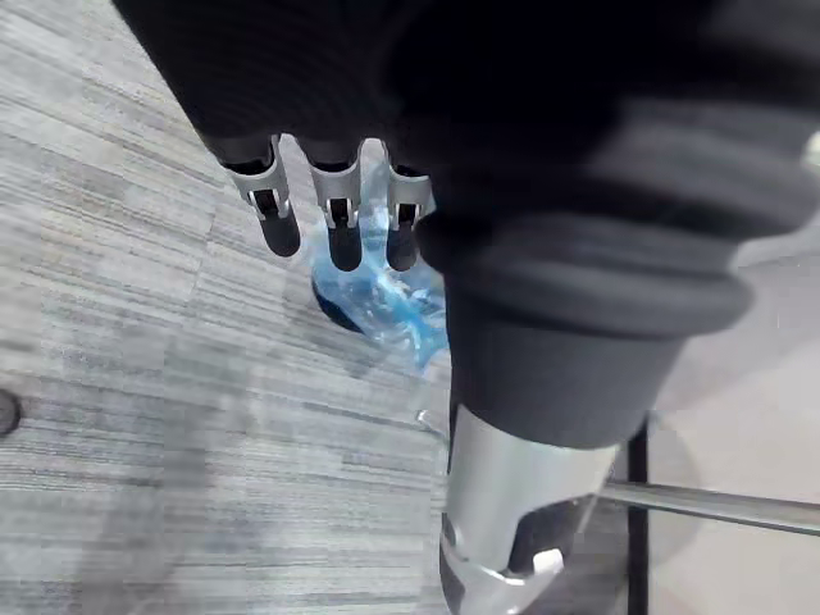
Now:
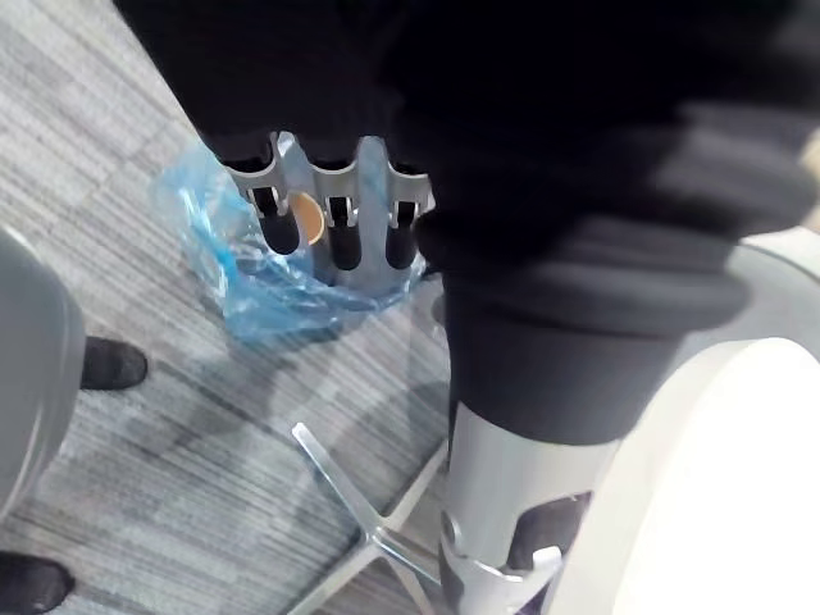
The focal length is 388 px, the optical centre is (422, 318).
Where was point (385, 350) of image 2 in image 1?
hidden
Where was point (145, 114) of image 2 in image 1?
[199, 191]
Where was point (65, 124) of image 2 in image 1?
[142, 229]
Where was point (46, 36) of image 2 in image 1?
[80, 148]
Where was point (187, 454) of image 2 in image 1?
[353, 466]
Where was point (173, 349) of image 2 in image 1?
[309, 388]
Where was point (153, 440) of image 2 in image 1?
[325, 465]
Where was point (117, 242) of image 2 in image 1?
[231, 318]
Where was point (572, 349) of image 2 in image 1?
on the gripper
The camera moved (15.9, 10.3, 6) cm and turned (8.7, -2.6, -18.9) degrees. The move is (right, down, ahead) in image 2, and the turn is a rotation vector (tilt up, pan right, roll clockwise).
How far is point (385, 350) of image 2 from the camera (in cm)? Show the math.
In image 1: hidden, so can't triangulate
Depth by eye ~ 74.8 cm
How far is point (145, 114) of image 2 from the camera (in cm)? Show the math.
In image 1: (199, 191)
Lens distortion: small
With the camera's turn undone = (199, 191) rotated by (-8.7, 2.6, 18.9) degrees = (271, 197)
Shift in x = 271 - 145 = 126 px
Pixels from centre = 271 - 422 = -151 px
Depth = (focal length * move right - pixels from centre * move ahead) / shift = (388 * 15.9 - (-151) * 6) / 126 = (6169.2 - (-906)) / 126 = 7075.2 / 126 = 56.2 cm
